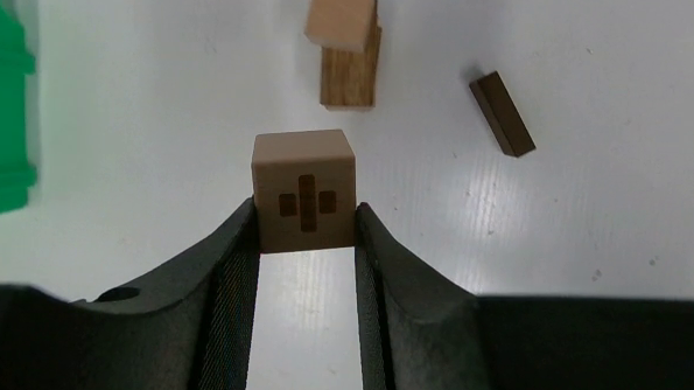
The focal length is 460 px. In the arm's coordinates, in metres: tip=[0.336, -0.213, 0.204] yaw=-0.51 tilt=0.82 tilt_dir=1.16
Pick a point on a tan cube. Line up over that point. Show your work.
Tan cube: pixel (301, 171)
Spot straight below the gripper: (309, 211)
Offset right in the image ≈ 0.001 m
Offset up in the image ≈ 0.015 m
Image right, in the arm's axes = (cos(yaw), sin(yaw)) = (cos(-0.51), sin(-0.51)) = (0.873, -0.488)
Image up, in the arm's axes = (-sin(yaw), cos(yaw)) = (0.488, 0.873)
Move = offset right × image right + offset up × image up = 0.001 × (0.873, -0.488) + 0.015 × (0.488, 0.873) = (0.008, 0.013) m
New position = tip + move = (0.336, -0.213) + (0.008, 0.013) = (0.344, -0.200) m
Distance to move = √(0.008² + 0.013²) = 0.015 m
Already lined up (within 0.02 m)? 0.015 < 0.02, so yes
